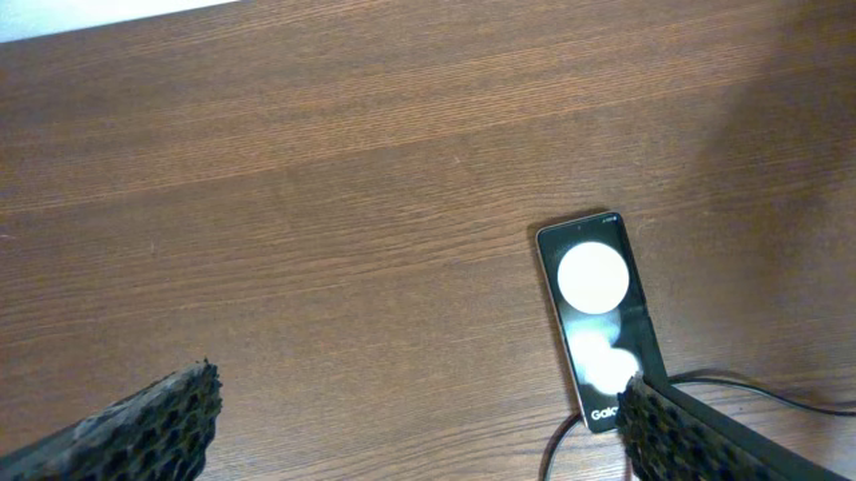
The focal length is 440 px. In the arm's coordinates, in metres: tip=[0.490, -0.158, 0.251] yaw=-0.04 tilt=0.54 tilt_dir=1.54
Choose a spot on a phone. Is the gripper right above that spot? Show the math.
Phone: pixel (602, 325)
Spot straight below the gripper: (427, 310)
Offset right in the image ≈ 0.137 m
Offset up in the image ≈ -0.010 m
Image right, in the arm's axes = (cos(yaw), sin(yaw)) = (cos(-0.04), sin(-0.04)) = (0.999, -0.040)
Image up, in the arm's axes = (-sin(yaw), cos(yaw)) = (0.040, 0.999)
Move = offset right × image right + offset up × image up = 0.137 × (0.999, -0.040) + (-0.010) × (0.040, 0.999) = (0.136, -0.015) m
New position = tip + move = (0.490, -0.158) + (0.136, -0.015) = (0.626, -0.173) m
Length of the move = √(0.136² + (-0.015)²) = 0.137 m
Lined up (within 0.02 m)? 0.137 ≥ 0.02, so no
